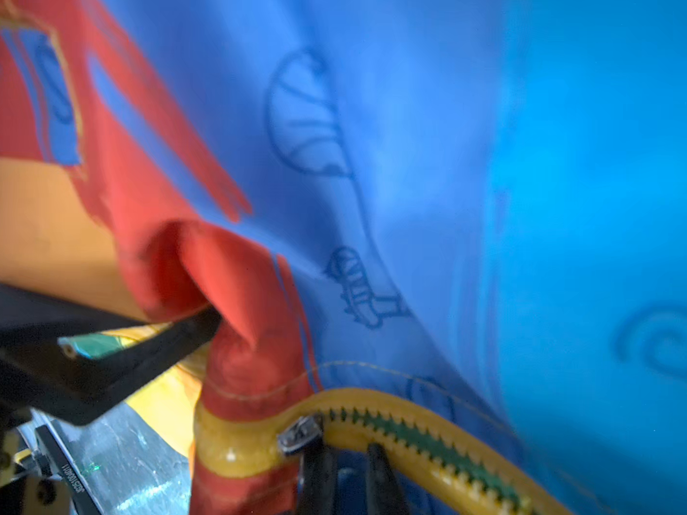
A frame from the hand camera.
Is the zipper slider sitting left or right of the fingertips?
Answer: left
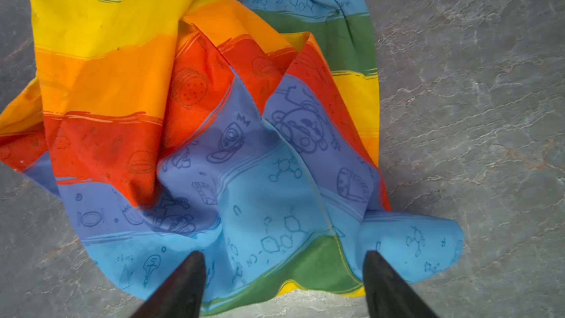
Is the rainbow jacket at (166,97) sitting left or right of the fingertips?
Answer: left
